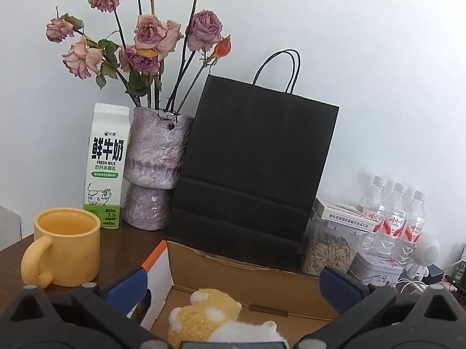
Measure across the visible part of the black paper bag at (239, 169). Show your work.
Physical size ≈ 25.1 cm
Edges: (184, 155), (316, 190)
Size in pixels = √((316 - 184)² + (190 - 155)²) = 137 px
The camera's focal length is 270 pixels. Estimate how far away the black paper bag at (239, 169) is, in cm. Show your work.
Depth = focal length · physical size / size in pixels = 270 · 25.1 / 137 = 49.5 cm
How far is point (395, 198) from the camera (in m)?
0.552
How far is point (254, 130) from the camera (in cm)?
47.5
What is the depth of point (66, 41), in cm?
55.0
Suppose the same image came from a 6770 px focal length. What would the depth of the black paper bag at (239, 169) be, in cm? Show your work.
Depth = focal length · physical size / size in pixels = 6770 · 25.1 / 137 = 1240.3 cm
